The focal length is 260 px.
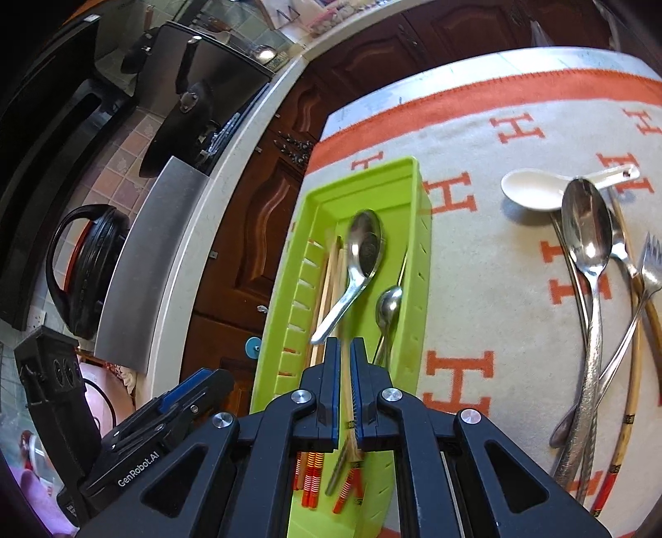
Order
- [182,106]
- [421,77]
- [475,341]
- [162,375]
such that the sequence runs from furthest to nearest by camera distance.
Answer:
[182,106], [421,77], [162,375], [475,341]

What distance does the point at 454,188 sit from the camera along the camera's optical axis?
19.0 centimetres

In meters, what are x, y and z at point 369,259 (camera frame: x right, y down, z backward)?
(0.022, -0.020, -0.204)

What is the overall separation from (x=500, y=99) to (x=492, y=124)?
0.051 m

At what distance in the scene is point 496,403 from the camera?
0.120m

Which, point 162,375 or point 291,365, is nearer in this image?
point 291,365

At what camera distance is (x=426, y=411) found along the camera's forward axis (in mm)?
71

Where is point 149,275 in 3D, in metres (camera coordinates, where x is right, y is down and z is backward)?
(-0.288, -0.014, -0.298)

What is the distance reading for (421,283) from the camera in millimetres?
162

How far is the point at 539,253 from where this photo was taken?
132mm

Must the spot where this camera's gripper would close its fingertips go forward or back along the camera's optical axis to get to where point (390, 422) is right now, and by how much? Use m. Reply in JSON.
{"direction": "back", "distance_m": 0.057}

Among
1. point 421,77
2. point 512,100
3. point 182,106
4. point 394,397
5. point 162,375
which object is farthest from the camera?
point 182,106

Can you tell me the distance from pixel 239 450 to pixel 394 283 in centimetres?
15.9

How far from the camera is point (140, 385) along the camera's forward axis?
297 millimetres

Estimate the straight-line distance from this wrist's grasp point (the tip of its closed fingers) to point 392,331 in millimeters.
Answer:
56

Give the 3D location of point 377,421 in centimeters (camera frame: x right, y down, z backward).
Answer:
(1.1, 4.4, -7.3)

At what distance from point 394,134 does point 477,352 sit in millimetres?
256

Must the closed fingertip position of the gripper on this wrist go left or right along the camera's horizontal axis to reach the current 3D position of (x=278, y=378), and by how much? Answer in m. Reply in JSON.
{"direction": "left", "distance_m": 0.054}

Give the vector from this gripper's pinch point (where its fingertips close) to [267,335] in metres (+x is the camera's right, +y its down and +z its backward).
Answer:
(-0.061, 0.005, -0.066)

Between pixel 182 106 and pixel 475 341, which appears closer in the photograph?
pixel 475 341

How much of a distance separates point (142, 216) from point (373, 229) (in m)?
0.349

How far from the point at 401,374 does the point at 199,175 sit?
17.83 inches

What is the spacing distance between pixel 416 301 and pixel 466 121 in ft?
0.680

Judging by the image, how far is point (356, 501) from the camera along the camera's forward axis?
0.458 ft

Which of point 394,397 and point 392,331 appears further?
point 392,331

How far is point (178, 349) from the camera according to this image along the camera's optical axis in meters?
0.276

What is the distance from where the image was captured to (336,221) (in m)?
0.259
